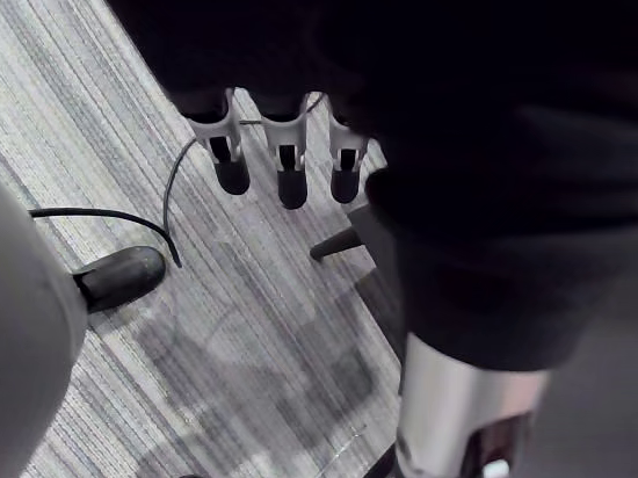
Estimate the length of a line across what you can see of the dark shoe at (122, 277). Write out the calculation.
True span: about 7.1 cm
Endpoints: (112, 254), (132, 299)
Span in pixels = sqrt((132 - 112)^2 + (299 - 254)^2) = 49 px
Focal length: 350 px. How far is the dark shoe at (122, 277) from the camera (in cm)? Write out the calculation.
Depth = focal length * true span / span in pixels = 350 * 7.1 / 49 = 50.7 cm
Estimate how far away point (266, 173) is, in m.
0.645
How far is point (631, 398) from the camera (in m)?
0.274
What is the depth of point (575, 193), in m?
0.046
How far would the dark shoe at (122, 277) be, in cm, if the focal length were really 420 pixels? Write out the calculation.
Depth = focal length * true span / span in pixels = 420 * 7.1 / 49 = 60.9 cm
